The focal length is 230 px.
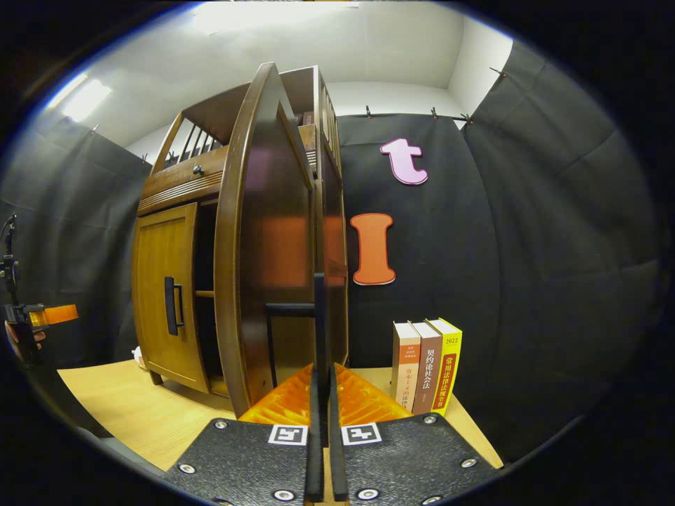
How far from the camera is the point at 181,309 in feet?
1.288

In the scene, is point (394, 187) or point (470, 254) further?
point (394, 187)

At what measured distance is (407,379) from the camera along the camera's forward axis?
0.360 meters

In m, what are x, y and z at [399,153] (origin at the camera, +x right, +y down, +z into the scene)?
(0.280, -0.495, 0.874)

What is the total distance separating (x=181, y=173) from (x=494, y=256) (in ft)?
3.610

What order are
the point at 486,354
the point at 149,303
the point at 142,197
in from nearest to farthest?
the point at 149,303, the point at 142,197, the point at 486,354

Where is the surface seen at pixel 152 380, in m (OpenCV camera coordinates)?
(-0.582, 0.464, 0.412)

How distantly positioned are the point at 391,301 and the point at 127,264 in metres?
1.360

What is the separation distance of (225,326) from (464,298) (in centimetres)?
87.3

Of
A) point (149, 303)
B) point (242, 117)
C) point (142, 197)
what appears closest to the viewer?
point (242, 117)

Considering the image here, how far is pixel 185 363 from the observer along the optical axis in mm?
382

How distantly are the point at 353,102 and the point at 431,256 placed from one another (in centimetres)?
108.0

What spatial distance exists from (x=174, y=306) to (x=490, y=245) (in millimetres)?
1036

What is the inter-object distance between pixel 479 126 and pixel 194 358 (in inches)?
59.56

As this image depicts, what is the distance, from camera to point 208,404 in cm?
40.8

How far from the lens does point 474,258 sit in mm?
759

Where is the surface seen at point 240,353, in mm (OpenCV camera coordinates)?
(-40, 47, 78)

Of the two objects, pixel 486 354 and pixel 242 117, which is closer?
pixel 242 117

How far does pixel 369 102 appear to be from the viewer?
1.036 meters

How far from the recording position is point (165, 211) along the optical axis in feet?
1.432

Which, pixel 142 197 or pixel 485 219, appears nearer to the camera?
pixel 142 197

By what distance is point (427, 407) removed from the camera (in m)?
0.335

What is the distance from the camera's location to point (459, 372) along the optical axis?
0.689 metres
